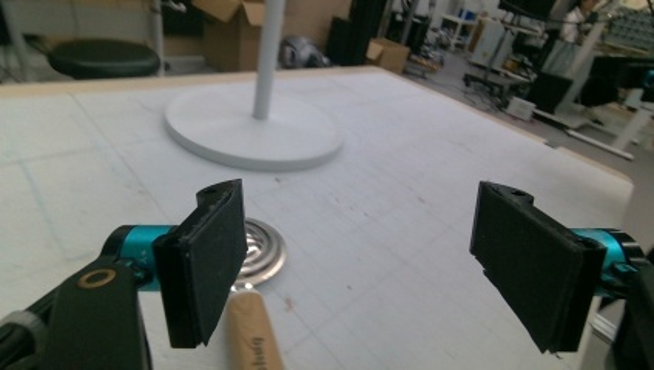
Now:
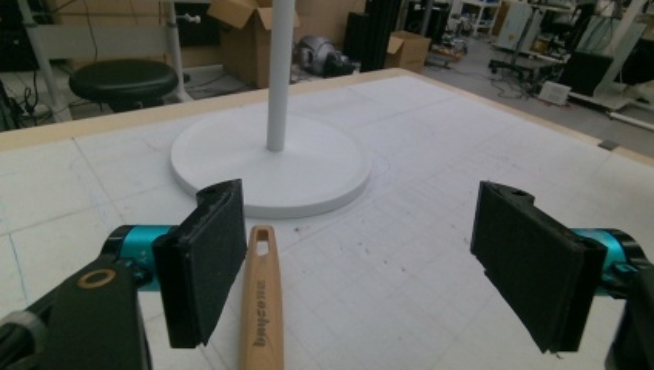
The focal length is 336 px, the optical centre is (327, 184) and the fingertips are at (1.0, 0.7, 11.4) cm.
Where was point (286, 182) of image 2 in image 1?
[269, 143]
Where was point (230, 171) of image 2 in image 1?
[220, 132]
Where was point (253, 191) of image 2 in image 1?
[240, 147]
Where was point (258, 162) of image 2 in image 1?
[244, 126]
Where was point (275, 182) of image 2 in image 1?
[259, 142]
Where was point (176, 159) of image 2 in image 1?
[171, 118]
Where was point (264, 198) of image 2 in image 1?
[249, 152]
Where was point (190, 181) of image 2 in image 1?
[185, 135]
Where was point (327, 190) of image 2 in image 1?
[305, 152]
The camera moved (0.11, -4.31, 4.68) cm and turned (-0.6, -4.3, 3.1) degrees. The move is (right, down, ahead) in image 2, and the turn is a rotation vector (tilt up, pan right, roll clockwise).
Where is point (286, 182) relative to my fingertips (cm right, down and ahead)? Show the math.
Same point in image 1: (269, 143)
Lens distortion: small
Corrected for the turn = (269, 143) rotated by (0.6, 4.3, -3.1) degrees = (292, 142)
Parallax in y = 142 - 182 = -40 px
Pixels from centre = 142 - 184 = -42 px
Depth = (focal length * move down - pixels from centre * move ahead) / parallax = (336 * (-4.31) - (-42) * 4.68) / (-40) = (-1448.16 - (-196.56)) / (-40) = -1251.6 / (-40) = 31.3 cm
Right of the camera = (x - centre x) * depth / focal length = (286 - 327) * 31.3 / 336 = -3.8 cm
Down from the camera = (y - centre y) * depth / focal length = (182 - 184) * 31.3 / 336 = -0.2 cm
Offset = (right, down, depth) - fingertips = (-3.8, -0.2, 31.3) - (1.0, 0.7, 11.4) = (-4.8, -0.9, 19.9) cm
Would closing now pinch that exact spot? no
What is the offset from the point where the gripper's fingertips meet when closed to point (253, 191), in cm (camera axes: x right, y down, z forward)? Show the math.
Same point in image 1: (240, 147)
Lens distortion: small
Corrected for the turn = (240, 147) rotated by (0.6, 4.3, -3.1) degrees = (264, 148)
Parallax in y = 148 - 191 = -43 px
Pixels from centre = 148 - 184 = -36 px
Depth = (focal length * move down - pixels from centre * move ahead) / parallax = (336 * (-4.31) - (-36) * 4.68) / (-43) = (-1448.16 - (-168.48)) / (-43) = -1279.68 / (-43) = 29.8 cm
Right of the camera = (x - centre x) * depth / focal length = (253 - 327) * 29.8 / 336 = -6.6 cm
Down from the camera = (y - centre y) * depth / focal length = (191 - 184) * 29.8 / 336 = 0.6 cm
Offset = (right, down, depth) - fingertips = (-6.6, 0.6, 29.8) - (1.0, 0.7, 11.4) = (-7.6, -0.1, 18.4) cm
Would closing now pinch that exact spot? no
